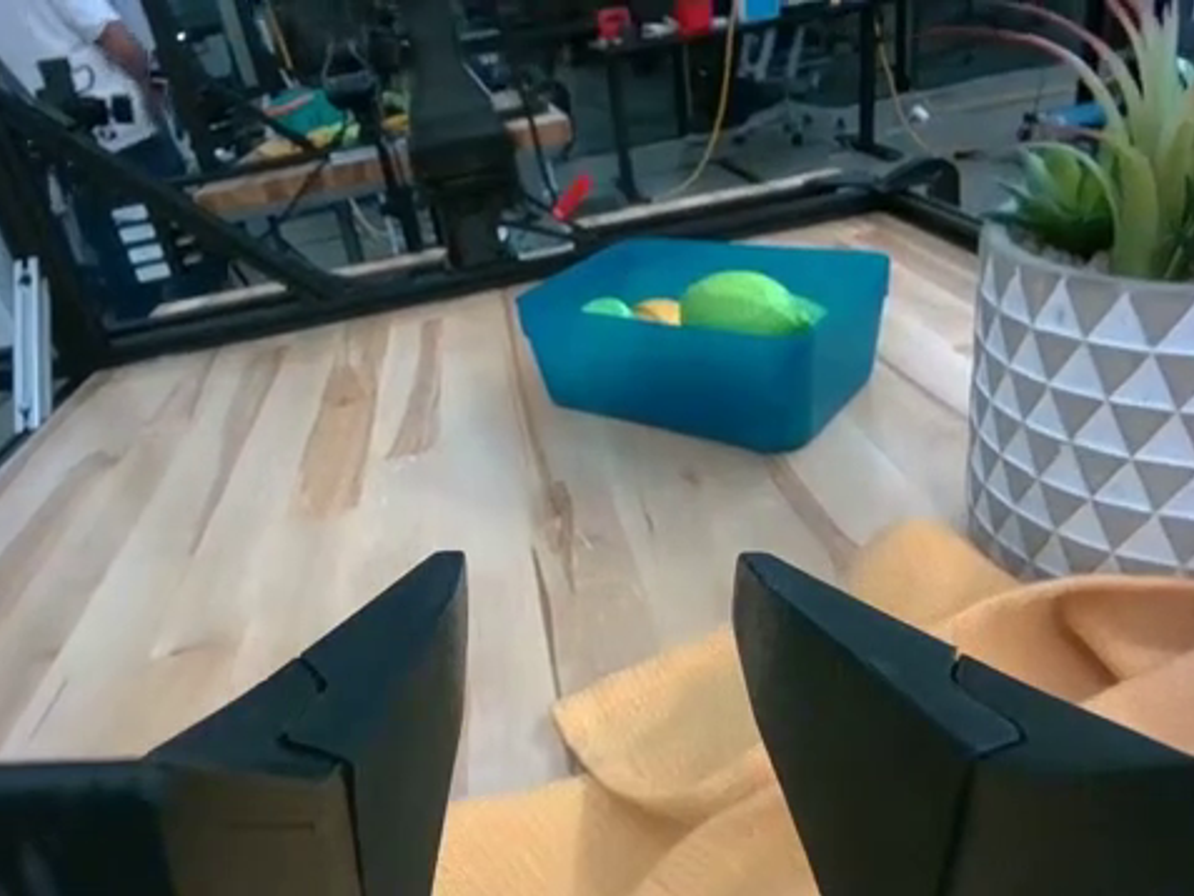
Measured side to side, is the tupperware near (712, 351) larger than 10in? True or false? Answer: False.
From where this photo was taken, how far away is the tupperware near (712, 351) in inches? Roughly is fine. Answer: 16in.
